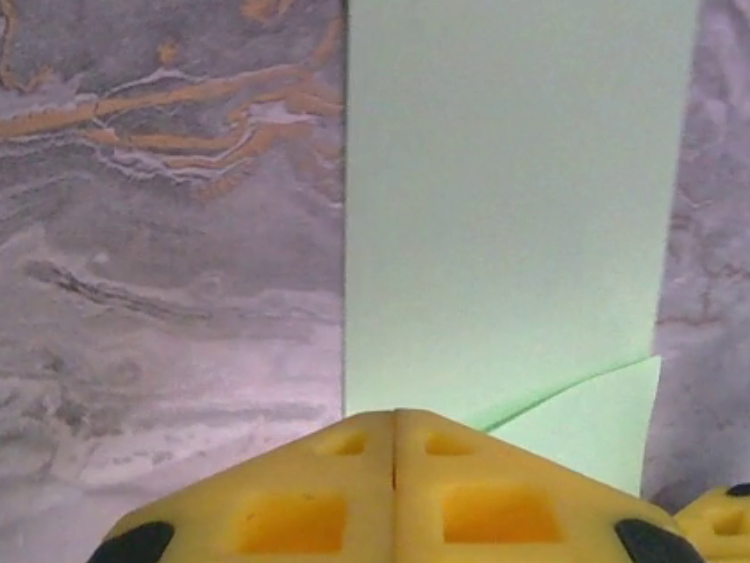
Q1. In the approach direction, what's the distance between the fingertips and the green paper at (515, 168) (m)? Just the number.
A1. 0.063

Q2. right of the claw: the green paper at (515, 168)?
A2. yes

